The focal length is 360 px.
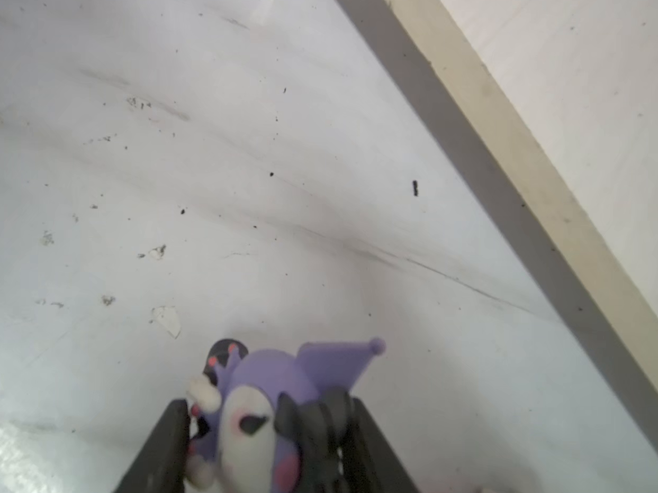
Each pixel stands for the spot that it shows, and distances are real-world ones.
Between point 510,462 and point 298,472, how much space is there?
0.16m

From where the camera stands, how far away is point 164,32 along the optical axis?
13.6cm

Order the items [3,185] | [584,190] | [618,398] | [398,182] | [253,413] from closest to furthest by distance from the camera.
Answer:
[253,413] → [3,185] → [584,190] → [398,182] → [618,398]

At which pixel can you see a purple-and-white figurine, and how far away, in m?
(258,444), 0.081 m

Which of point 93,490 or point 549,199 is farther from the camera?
point 549,199

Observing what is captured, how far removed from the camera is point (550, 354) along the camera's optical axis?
0.749ft

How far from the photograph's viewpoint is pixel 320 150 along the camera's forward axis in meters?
0.17

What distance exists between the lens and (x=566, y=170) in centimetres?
14.2

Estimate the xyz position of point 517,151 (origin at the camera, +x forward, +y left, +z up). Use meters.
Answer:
(0.142, -0.066, 0.033)

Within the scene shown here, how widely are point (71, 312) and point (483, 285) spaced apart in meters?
0.20

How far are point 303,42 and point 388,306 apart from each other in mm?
127

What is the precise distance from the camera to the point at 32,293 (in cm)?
10.7

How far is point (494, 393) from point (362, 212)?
111 mm

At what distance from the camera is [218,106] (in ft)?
0.48

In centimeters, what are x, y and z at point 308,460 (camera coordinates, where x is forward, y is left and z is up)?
(8.5, 0.6, -4.5)

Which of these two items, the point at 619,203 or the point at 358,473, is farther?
the point at 619,203

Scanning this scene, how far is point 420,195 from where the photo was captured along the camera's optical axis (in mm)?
195

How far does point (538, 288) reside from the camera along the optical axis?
0.23 meters
